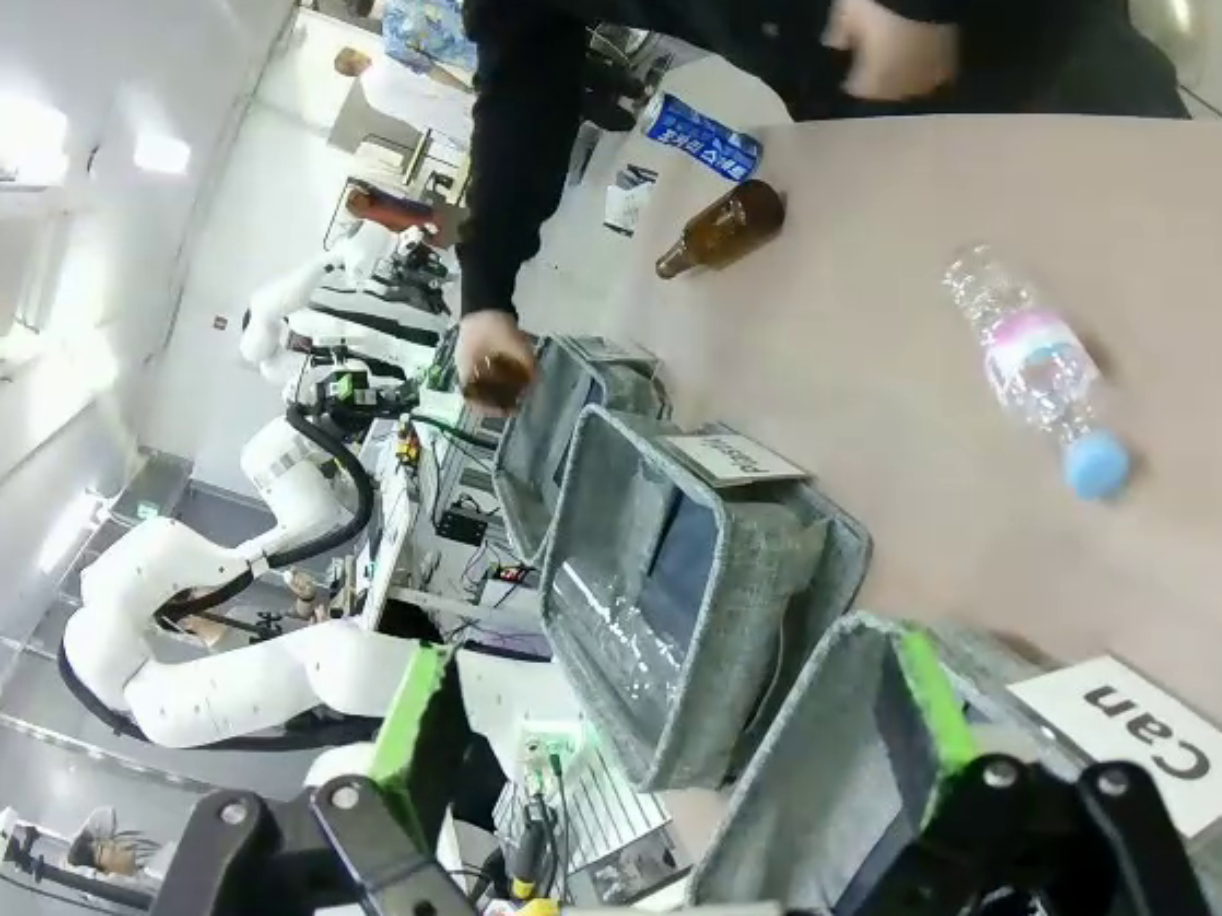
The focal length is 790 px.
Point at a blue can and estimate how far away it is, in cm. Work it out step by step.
Pixel: (705, 132)
Opposite edges: (655, 115), (757, 167)
Span in pixels = √((757 − 655)² + (167 − 115)²) = 114 px
True span ≈ 12.1 cm
Distance from the camera = focal length × true span / span in pixels = 790 × 12.1 / 114 = 83.9 cm
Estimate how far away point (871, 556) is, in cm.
49.8
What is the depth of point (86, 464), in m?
3.995
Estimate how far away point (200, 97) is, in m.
3.997
